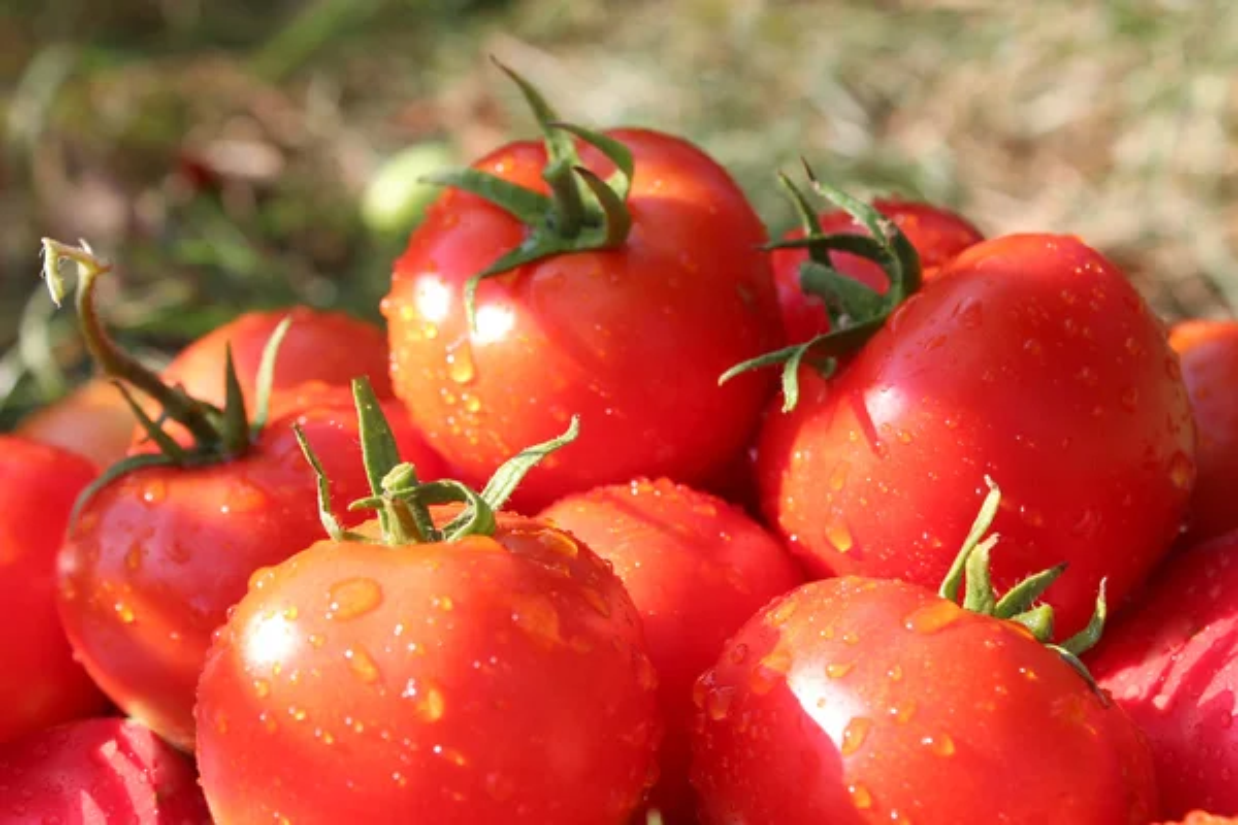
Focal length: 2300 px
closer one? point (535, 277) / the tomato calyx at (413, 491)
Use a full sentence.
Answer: From the camera's viewpoint, the closer of point (535, 277) and the tomato calyx at (413, 491) is the tomato calyx at (413, 491).
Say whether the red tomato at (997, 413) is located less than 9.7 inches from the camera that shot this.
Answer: No.
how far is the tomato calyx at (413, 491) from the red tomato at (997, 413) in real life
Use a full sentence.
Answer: The distance from the red tomato at (997, 413) to the tomato calyx at (413, 491) is 3.6 inches.
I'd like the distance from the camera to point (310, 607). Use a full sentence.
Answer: The distance from the camera to point (310, 607) comes out to 11.9 inches.
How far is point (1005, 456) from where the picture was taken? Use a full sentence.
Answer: The z-distance from the camera to point (1005, 456) is 13.3 inches.
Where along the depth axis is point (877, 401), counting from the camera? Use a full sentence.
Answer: From the lens, point (877, 401) is about 13.5 inches away.
